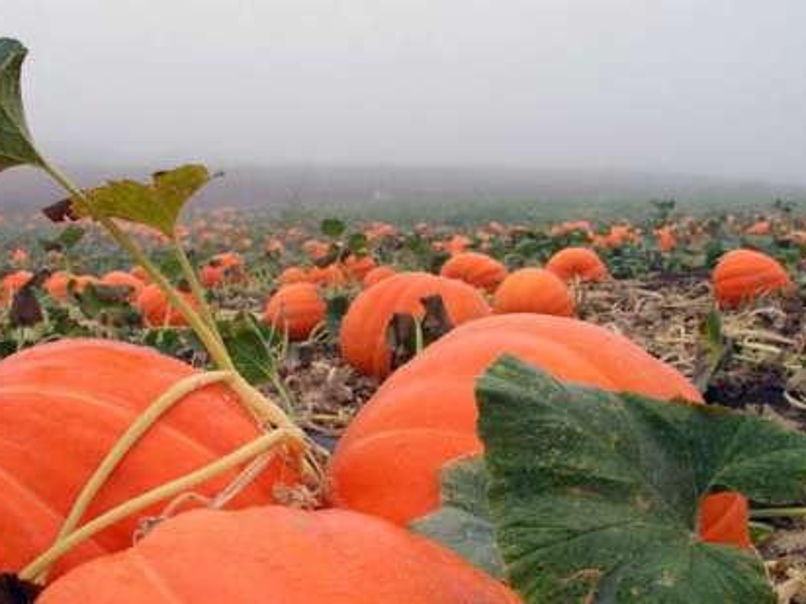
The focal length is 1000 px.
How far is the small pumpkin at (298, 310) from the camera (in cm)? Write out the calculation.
Endpoints: (263, 312), (325, 312)
Real size ≈ 31.5 cm
Apparent size = 325 - 263 = 62 px
Depth = focal length * real size / apparent size = 1000 * 31.5 / 62 = 508.1 cm
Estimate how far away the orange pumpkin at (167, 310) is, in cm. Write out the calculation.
Endpoints: (137, 292), (197, 306)
Real size ≈ 33.9 cm
Apparent size = sqrt((197 - 137)^2 + (306 - 292)^2) = 62 px
Depth = focal length * real size / apparent size = 1000 * 33.9 / 62 = 546.8 cm
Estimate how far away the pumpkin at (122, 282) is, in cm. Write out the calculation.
Endpoints: (103, 274), (139, 292)
Real size ≈ 24.8 cm
Apparent size = sqrt((139 - 103)^2 + (292 - 274)^2) = 40 px
Depth = focal length * real size / apparent size = 1000 * 24.8 / 40 = 620.0 cm
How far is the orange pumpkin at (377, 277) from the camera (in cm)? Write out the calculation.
Endpoints: (363, 284), (394, 267)
Real size ≈ 20.4 cm
Apparent size = sqrt((394 - 363)^2 + (284 - 267)^2) = 35 px
Depth = focal length * real size / apparent size = 1000 * 20.4 / 35 = 582.9 cm
